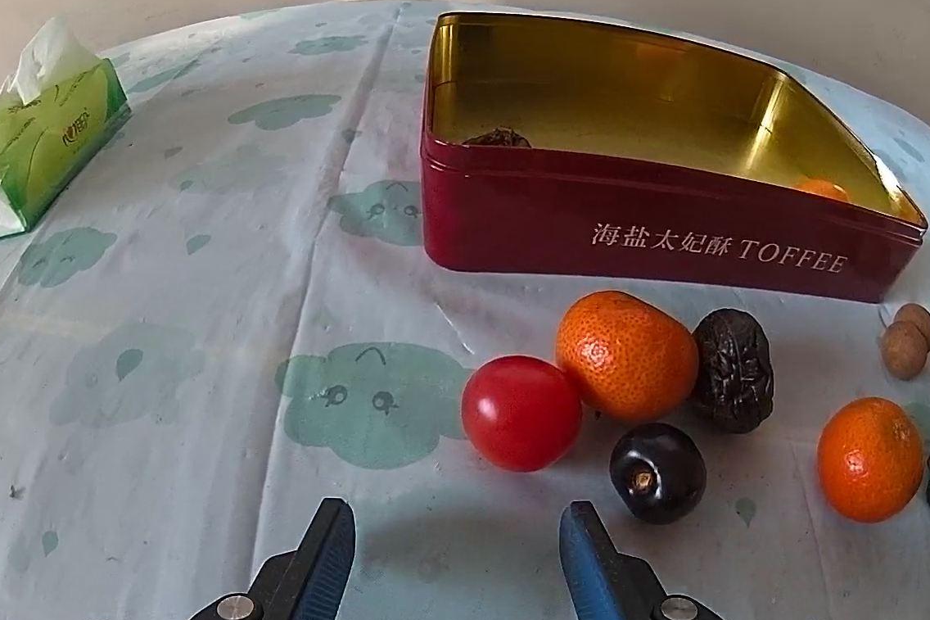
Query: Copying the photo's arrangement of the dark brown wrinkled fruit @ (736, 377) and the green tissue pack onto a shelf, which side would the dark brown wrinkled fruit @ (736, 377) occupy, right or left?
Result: Right
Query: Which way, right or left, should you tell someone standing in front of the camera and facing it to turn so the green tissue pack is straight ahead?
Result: Right
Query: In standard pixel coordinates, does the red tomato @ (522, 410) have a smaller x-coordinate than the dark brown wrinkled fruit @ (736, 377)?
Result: Yes
